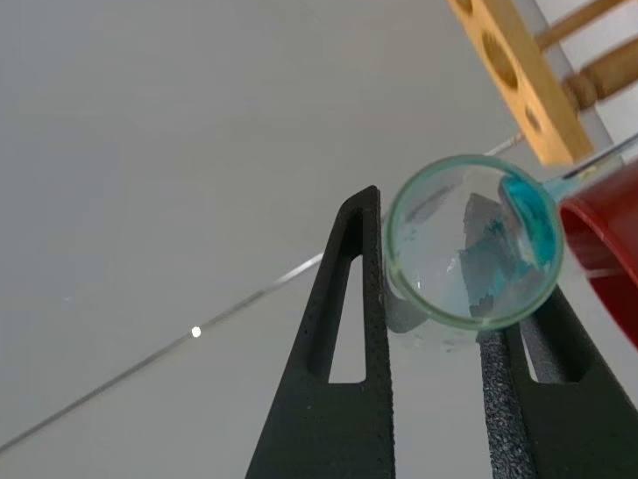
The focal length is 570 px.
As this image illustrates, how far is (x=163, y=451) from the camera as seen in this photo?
0.460 m

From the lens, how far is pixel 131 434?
46.0 cm

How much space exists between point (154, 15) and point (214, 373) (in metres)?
0.265

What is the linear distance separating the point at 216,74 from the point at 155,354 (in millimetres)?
215

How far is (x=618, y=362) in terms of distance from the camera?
0.411m

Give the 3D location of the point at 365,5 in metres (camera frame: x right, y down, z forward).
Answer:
(0.034, -0.163, 0.390)

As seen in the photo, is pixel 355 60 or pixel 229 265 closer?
pixel 355 60

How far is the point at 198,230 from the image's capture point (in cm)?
42.8

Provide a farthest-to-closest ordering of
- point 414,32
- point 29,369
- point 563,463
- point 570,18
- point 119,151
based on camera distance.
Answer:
point 29,369 > point 119,151 > point 414,32 > point 570,18 > point 563,463

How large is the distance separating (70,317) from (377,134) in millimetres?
268

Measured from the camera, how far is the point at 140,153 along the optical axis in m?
0.422

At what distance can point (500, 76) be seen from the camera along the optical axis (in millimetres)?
202

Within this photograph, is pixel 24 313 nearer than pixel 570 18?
No

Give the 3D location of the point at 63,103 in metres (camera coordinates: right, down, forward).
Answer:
(-0.180, -0.097, 0.420)

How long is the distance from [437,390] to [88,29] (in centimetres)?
36.6

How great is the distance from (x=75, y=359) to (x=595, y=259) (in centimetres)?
38.3

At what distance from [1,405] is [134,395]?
10.4 centimetres

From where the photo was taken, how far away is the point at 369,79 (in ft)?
1.306

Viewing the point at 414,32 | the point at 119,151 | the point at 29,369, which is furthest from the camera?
the point at 29,369

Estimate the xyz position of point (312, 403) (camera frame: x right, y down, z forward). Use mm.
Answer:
(-1, 23, 81)

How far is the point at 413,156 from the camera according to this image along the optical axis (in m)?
0.404

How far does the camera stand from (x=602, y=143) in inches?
15.12

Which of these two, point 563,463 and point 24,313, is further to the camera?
point 24,313
